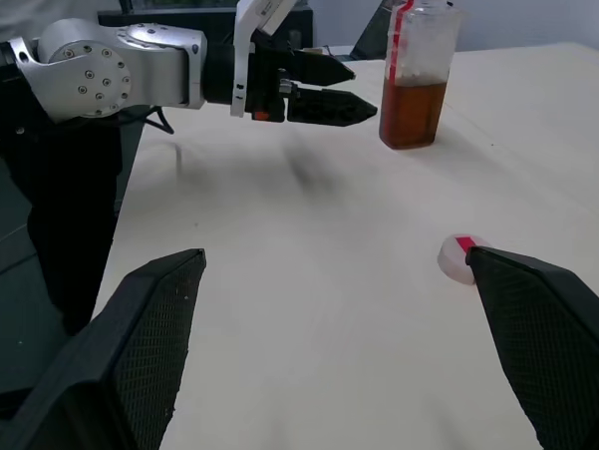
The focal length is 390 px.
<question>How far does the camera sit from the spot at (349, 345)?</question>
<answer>0.227 metres</answer>
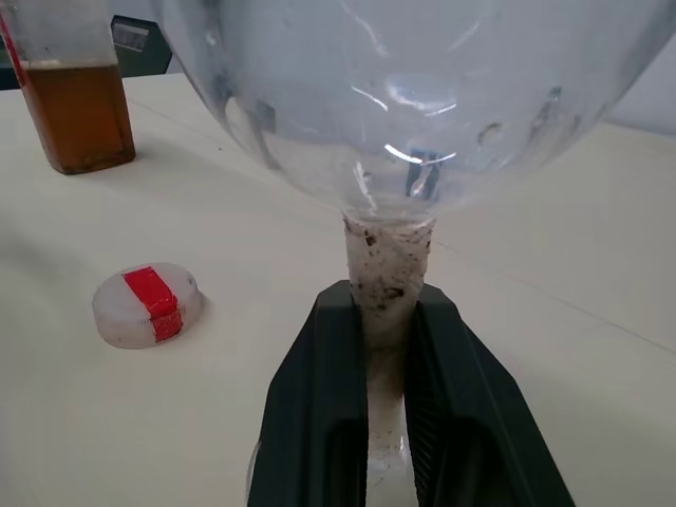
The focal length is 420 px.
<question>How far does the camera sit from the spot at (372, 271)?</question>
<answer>0.071 metres</answer>
